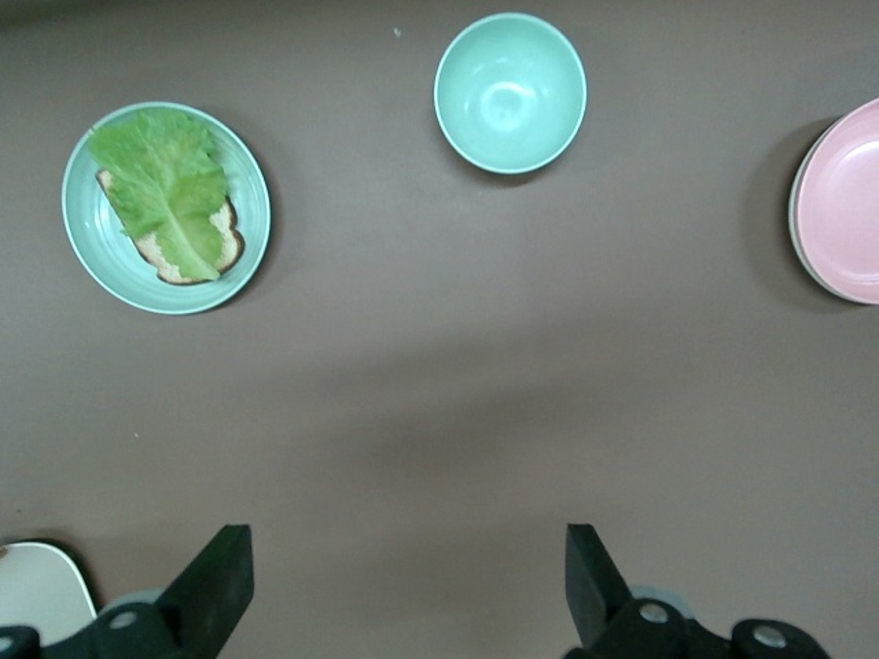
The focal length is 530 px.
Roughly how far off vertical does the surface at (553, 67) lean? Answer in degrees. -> about 37 degrees
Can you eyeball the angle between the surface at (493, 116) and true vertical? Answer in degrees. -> about 84 degrees
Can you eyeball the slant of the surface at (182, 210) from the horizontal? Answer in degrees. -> about 23 degrees
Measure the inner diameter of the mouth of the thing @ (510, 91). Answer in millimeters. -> about 126mm
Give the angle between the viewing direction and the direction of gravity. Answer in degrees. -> about 8 degrees
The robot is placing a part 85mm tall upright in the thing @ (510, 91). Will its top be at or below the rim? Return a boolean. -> false
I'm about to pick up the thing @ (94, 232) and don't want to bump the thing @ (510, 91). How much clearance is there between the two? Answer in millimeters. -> about 177mm
